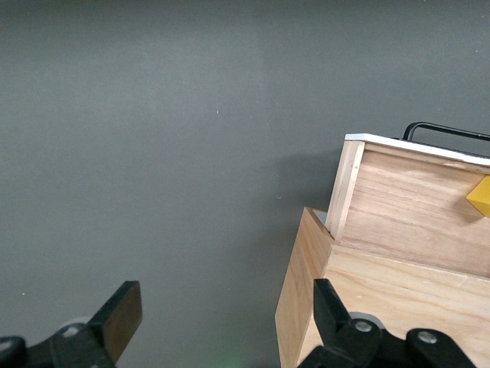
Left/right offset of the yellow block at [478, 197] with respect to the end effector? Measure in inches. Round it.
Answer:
Something like 14 in right.
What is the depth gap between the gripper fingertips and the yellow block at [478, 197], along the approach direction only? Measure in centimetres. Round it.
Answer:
Approx. 27 cm.
